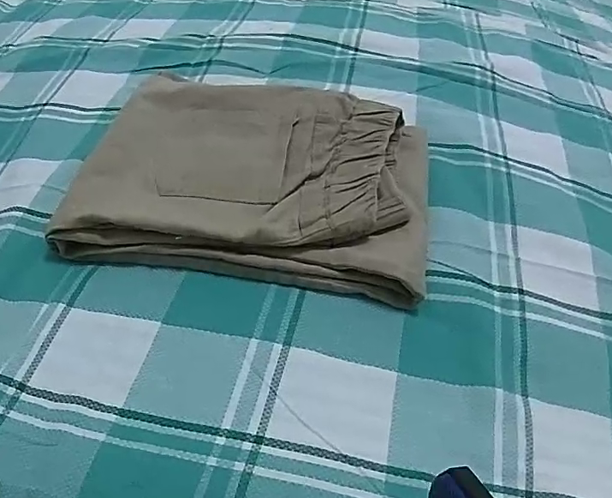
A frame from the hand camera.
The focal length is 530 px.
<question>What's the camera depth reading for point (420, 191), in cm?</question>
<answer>45.3</answer>
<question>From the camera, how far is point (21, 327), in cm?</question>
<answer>35.9</answer>
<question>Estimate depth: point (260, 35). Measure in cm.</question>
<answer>67.1</answer>
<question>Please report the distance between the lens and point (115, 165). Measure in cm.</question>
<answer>45.8</answer>
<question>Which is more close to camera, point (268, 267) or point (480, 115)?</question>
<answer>point (268, 267)</answer>
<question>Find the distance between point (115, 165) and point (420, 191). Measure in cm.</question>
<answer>27.3</answer>
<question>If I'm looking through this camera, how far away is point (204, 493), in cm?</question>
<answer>26.7</answer>
